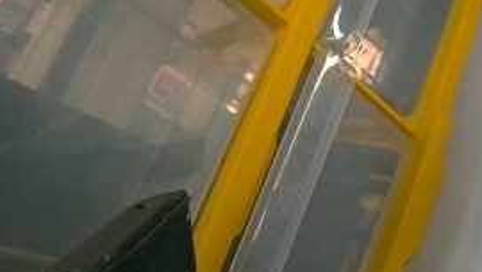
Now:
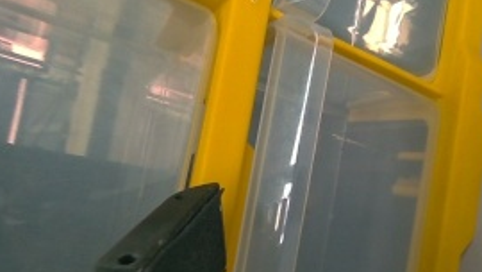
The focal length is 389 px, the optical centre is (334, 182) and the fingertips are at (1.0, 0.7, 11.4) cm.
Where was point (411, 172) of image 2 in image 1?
[377, 191]
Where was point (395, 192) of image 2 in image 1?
[360, 204]
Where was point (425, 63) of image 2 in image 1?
[407, 106]
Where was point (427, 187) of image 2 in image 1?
[389, 205]
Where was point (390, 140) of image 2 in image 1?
[365, 162]
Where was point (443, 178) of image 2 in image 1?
[403, 200]
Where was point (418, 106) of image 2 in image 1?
[395, 139]
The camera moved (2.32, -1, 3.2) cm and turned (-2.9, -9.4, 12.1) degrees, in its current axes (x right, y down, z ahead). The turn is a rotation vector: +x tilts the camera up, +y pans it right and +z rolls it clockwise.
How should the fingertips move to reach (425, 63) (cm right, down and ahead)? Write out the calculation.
In image 1: (407, 106)
Lens distortion: small
Without the rotation = (407, 106) rotated by (2.9, 9.4, -12.1) degrees = (456, 60)
Disparity in x = 456 - 425 = 31 px
Pixels from centre = 456 - 334 = 122 px
Depth = (focal length * move right - pixels from centre * move ahead) / disparity = (389 * 2.32 - 122 * 3.2) / 31 = (902.48 - 390.4) / 31 = 512.08 / 31 = 16.5 cm
Right of the camera = (x - centre x) * depth / focal length = (425 - 334) * 16.5 / 389 = 3.9 cm
Down from the camera = (y - centre y) * depth / focal length = (63 - 182) * 16.5 / 389 = -5.0 cm
From the fingertips = (right, down, depth) - fingertips = (3.9, -5.0, 16.5) - (1.0, 0.7, 11.4) = (2.9, -5.7, 5.1) cm
Between the fingers? no
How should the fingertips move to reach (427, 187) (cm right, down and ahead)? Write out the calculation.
In image 1: (389, 205)
Lens distortion: small
Without the rotation = (389, 205) rotated by (2.9, 9.4, -12.1) degrees = (457, 167)
Disparity in x = 457 - 427 = 30 px
Pixels from centre = 457 - 334 = 123 px
Depth = (focal length * move right - pixels from centre * move ahead) / disparity = (389 * 2.32 - 123 * 3.2) / 30 = (902.48 - 393.6) / 30 = 508.88 / 30 = 17.0 cm
Right of the camera = (x - centre x) * depth / focal length = (427 - 334) * 17.0 / 389 = 4.1 cm
Down from the camera = (y - centre y) * depth / focal length = (187 - 182) * 17.0 / 389 = 0.2 cm
From the fingertips = (right, down, depth) - fingertips = (4.1, 0.2, 17.0) - (1.0, 0.7, 11.4) = (3.1, -0.5, 5.6) cm
Between the fingers? no
